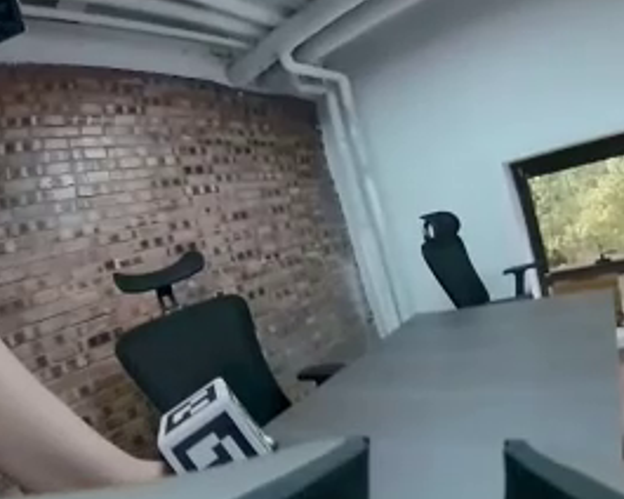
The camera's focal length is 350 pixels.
Tell me how far into the scene point (535,52) sits, measured from the camera. (Unit: centimeters)
170 cm
What's the distance to point (304,234) from the camera position, in centimeters?
258 cm
distance point (535,52) and point (514,264)
(Unit: centimeters)
137 cm
How much distance lies between point (293,170) and point (561,100), point to point, in centimeters?
186 cm
Between point (585,274) and point (293,170), which is nearer the lens?
Point (585,274)
